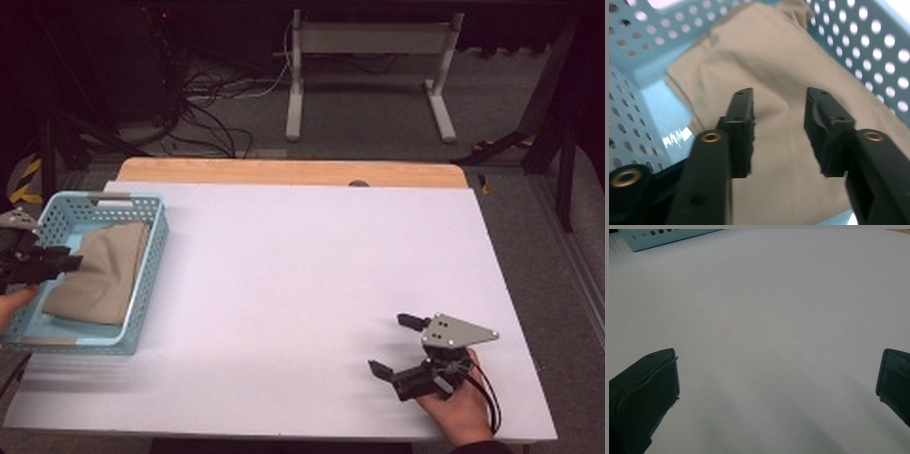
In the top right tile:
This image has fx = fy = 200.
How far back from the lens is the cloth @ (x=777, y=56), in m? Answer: I'd estimate 0.195 meters.
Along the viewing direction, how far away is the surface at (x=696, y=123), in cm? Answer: I'd say 19.7 centimeters.
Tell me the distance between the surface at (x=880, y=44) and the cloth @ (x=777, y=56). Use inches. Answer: Best guess: 3.4 inches.
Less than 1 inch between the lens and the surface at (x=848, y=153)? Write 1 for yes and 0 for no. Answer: 0
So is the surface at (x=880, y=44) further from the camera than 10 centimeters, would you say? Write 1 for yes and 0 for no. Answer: 1
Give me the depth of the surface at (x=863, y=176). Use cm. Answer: It's roughly 6.5 centimeters from the lens.
